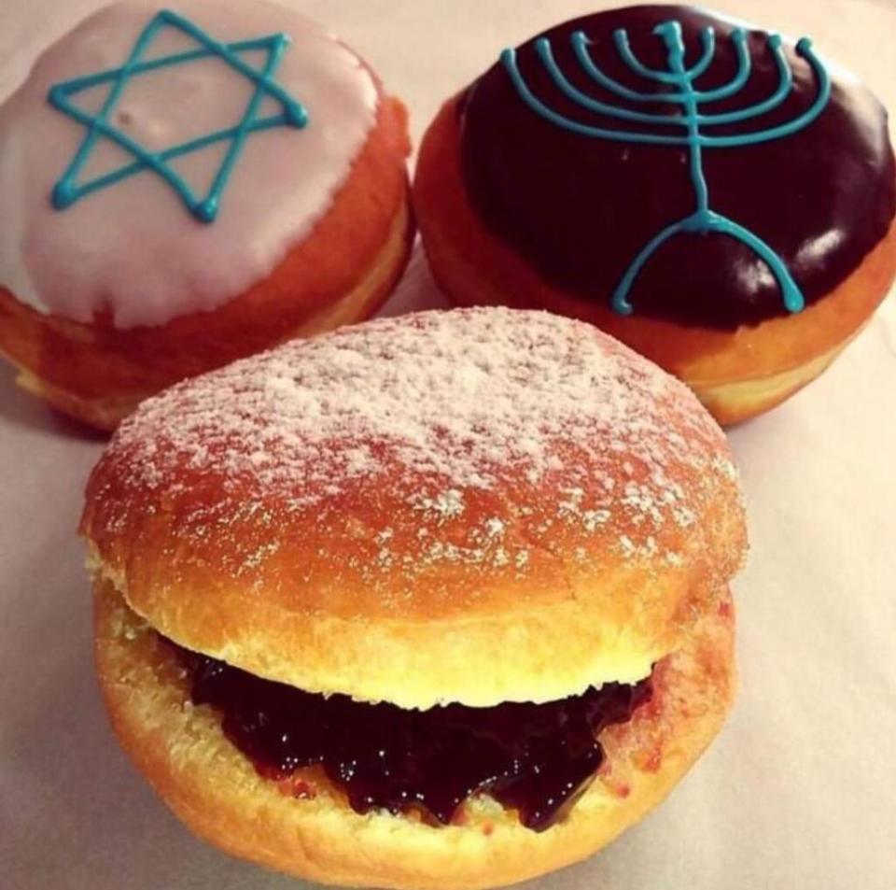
Input: How far from the camera would you say the donut bottom half near (394, 839) is?
Output: 25.9cm.
